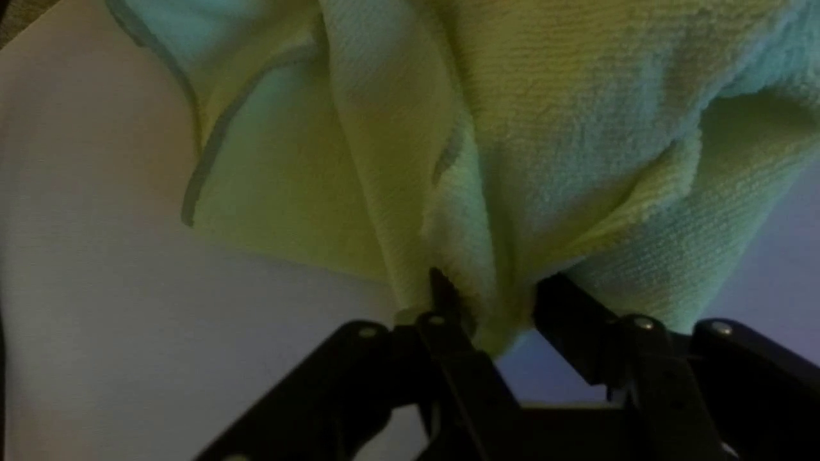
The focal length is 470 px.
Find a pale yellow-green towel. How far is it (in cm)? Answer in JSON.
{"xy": [596, 147], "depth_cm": 12.8}
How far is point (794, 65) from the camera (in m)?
0.121
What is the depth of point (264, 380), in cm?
21.6
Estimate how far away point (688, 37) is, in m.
0.115
